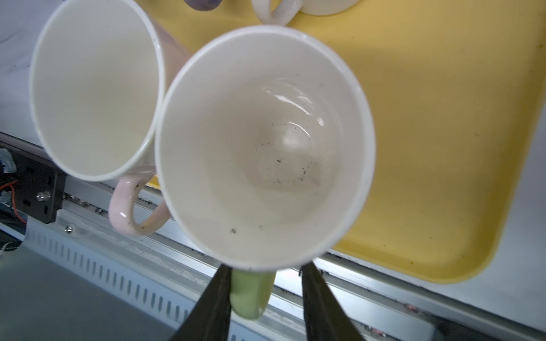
Depth check: is the point at x=237, y=322 in front of the point at x=81, y=255 from the camera's point of view?
Yep.

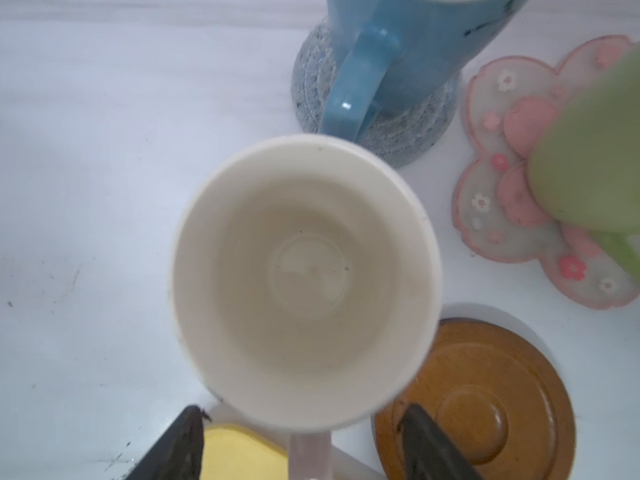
Depth check: is the point at x=596, y=107 in front of the point at x=486, y=248 from the camera's point of view?
Yep.

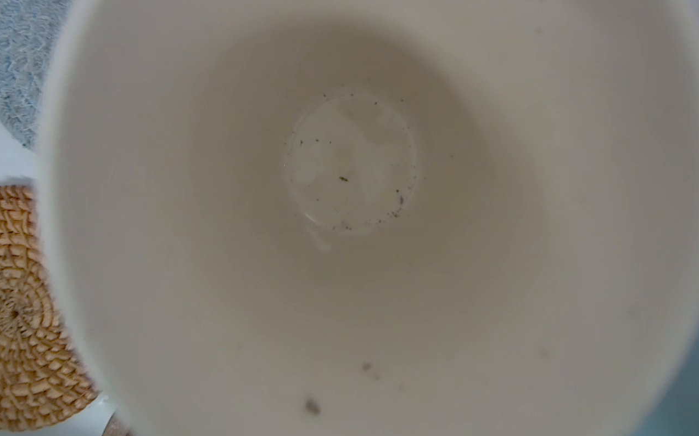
Depth check: is the point at x=368, y=411 in front of the point at x=0, y=416 from the camera's point of view?
Yep.

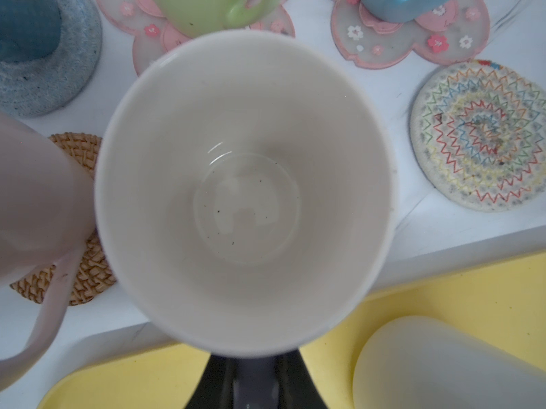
Depth check: is the point at x=515, y=272 in front of the point at x=36, y=111 from the camera's point of view?
Nope.

